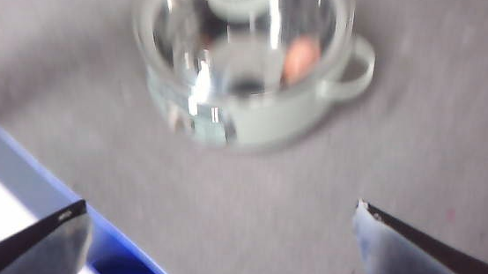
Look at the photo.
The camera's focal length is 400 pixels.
Operator: What is the depth value of the egg near (x=305, y=51)? Roughly is fine.
Robot: 47 centimetres.
